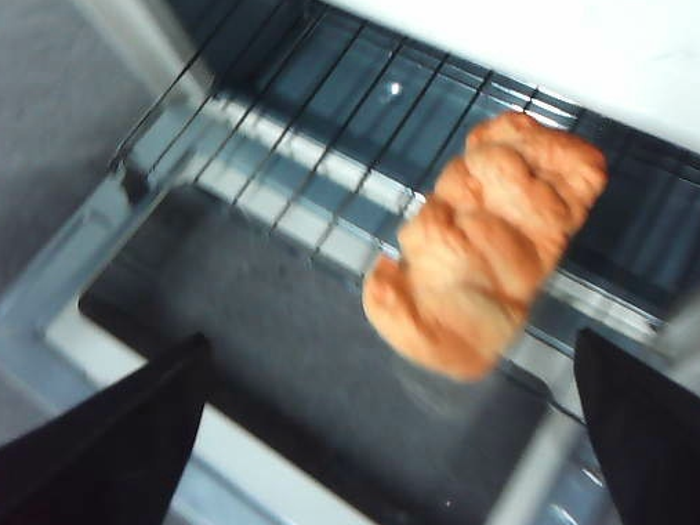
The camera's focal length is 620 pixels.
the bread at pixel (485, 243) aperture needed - 50 millimetres
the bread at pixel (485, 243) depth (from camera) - 213 millimetres
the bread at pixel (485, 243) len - 99 millimetres
